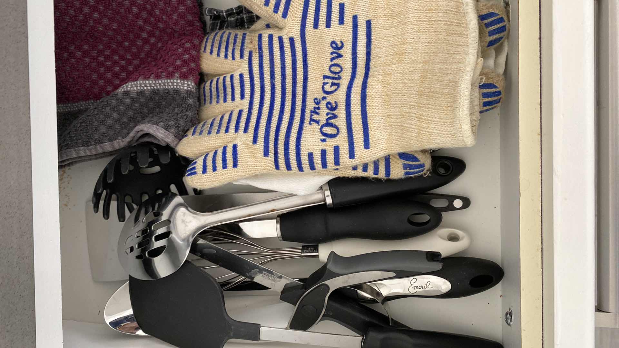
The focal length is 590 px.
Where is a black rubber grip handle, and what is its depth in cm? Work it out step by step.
Location: (359, 222)
Endpoints: (280, 227), (441, 216)
Span in the image = sqrt((441 - 280)^2 + (227 - 216)^2) = 161 px
True span ≈ 14.8 cm
Depth = focal length * true span / span in the image = 590 * 14.8 / 161 = 54.2 cm
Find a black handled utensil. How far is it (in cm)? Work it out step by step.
Location: (216, 327)
Endpoints: (132, 302), (501, 345)
Span in the image = sqrt((501 - 132)^2 + (345 - 302)^2) = 371 px
True span ≈ 34.5 cm
Depth = focal length * true span / span in the image = 590 * 34.5 / 371 = 54.9 cm
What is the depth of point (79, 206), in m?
0.626
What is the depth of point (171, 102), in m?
0.558
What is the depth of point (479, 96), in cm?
51.3
